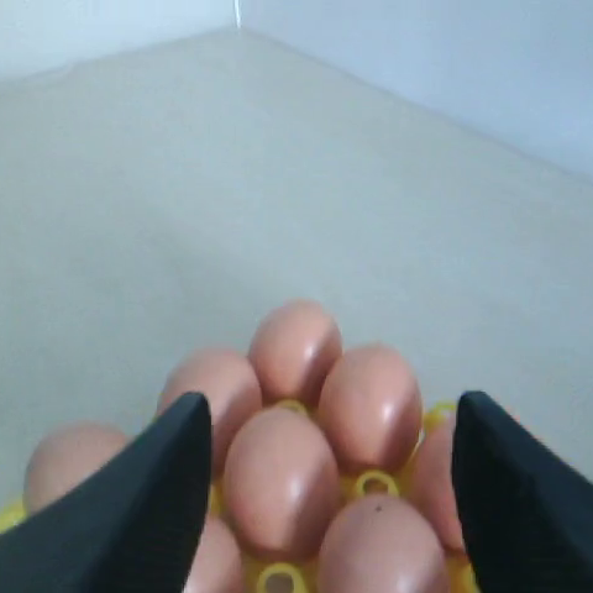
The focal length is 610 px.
Going by the image alone, is the eggs near (282, 475) on the right or the left of the tray near (377, 483)? -> left
Which vertical direction in the image leads the gripper toward the eggs near (282, 475)? -> down
